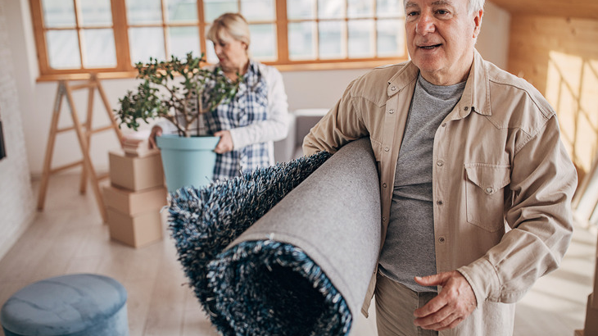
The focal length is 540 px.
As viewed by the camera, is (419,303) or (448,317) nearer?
(448,317)

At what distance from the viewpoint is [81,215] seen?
442 cm

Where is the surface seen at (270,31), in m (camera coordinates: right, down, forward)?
(-0.30, -1.44, 5.71)

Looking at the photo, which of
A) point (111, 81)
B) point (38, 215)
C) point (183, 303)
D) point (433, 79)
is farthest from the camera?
point (111, 81)

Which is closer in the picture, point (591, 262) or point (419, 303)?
point (419, 303)

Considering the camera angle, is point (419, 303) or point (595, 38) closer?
point (419, 303)

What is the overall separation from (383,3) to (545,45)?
1.82 meters

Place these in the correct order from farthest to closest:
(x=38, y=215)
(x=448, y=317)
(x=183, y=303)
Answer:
(x=38, y=215)
(x=183, y=303)
(x=448, y=317)

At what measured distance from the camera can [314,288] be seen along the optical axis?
78 centimetres

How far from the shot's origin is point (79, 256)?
3.62 metres

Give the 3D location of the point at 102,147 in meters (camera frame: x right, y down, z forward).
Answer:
(-1.98, -0.20, 5.50)

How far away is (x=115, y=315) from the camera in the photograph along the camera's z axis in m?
2.22

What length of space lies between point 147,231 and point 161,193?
280 mm

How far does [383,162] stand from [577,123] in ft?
11.6

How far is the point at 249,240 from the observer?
2.39 feet

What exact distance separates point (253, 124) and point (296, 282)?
73.9 inches

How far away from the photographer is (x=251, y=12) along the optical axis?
5644mm

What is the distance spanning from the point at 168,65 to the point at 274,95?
55 centimetres

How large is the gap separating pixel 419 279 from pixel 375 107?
0.47 m

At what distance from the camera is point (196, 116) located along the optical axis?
261 cm

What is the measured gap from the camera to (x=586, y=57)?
3959 millimetres

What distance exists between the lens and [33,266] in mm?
3468

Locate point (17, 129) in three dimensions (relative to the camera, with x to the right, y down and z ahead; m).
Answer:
(-2.12, -0.29, 4.10)
